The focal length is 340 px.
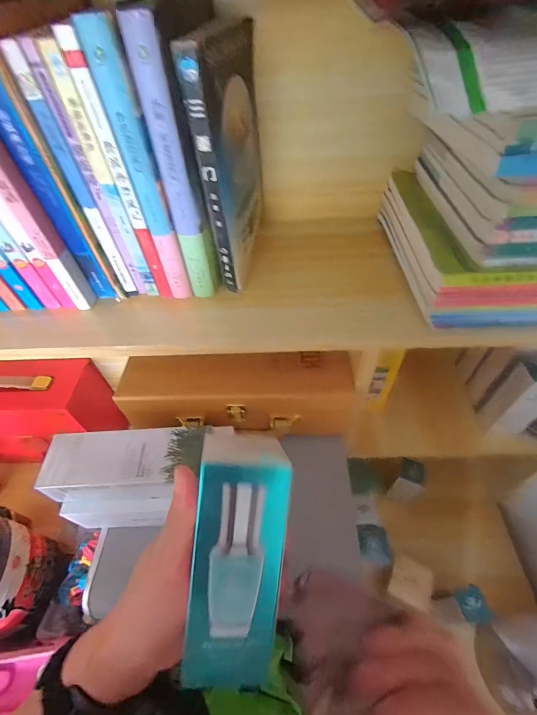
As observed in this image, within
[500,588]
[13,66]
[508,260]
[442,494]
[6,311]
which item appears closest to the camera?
[13,66]

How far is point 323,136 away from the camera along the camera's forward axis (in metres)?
0.389

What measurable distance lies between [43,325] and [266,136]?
0.333m

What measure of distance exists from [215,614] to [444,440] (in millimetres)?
488

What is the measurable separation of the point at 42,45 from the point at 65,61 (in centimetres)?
1.4

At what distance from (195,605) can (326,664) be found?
0.260ft

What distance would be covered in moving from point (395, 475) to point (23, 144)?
0.692m

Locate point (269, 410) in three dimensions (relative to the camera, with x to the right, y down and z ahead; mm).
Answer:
(1, 63, 402)

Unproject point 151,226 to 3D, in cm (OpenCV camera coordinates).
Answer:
(-10.5, -11.8, 30.1)

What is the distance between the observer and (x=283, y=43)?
13.12 inches

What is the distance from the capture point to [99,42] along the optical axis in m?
0.207

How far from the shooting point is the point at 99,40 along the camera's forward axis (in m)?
0.206

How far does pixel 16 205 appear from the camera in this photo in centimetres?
27.4

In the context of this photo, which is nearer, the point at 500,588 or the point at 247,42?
the point at 247,42

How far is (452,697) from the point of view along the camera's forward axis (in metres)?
0.178

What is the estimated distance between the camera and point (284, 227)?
1.410 feet

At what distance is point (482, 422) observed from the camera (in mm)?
532

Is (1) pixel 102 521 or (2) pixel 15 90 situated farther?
(1) pixel 102 521

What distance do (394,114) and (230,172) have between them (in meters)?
0.217

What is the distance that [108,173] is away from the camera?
0.888 feet

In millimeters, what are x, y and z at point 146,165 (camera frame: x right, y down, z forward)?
(-96, -150, 263)

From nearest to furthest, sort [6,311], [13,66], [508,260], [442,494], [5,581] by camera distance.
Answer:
1. [13,66]
2. [508,260]
3. [6,311]
4. [5,581]
5. [442,494]
